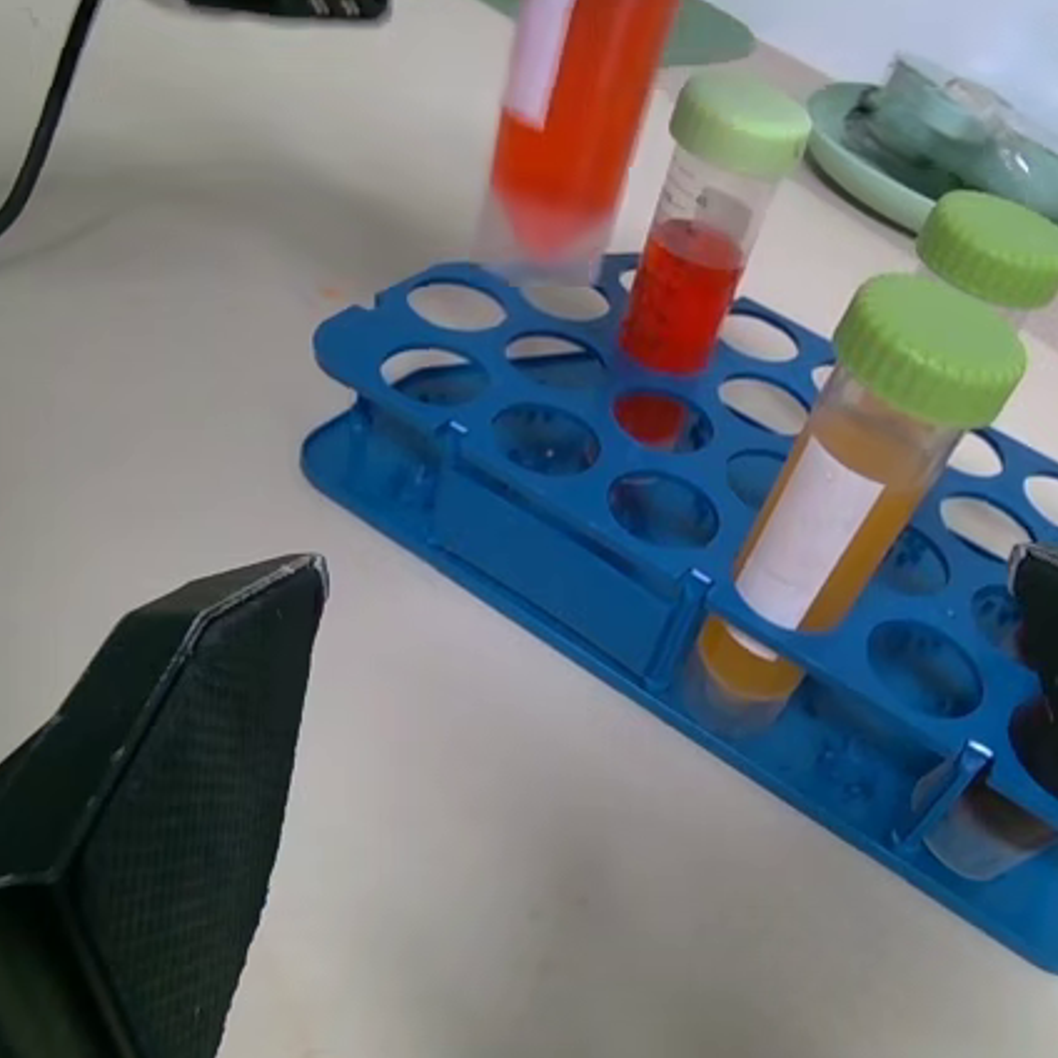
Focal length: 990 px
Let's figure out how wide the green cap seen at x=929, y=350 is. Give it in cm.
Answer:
approximately 3.2 cm
